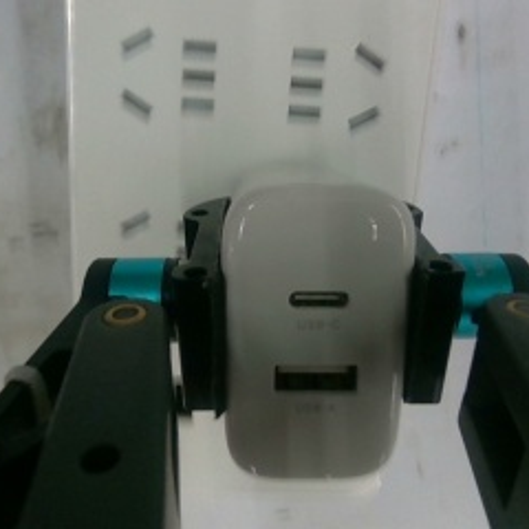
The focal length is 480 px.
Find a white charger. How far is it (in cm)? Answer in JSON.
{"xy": [316, 236], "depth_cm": 6.3}
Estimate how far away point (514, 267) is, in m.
0.07
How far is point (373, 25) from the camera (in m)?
0.11
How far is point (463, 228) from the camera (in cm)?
15.0
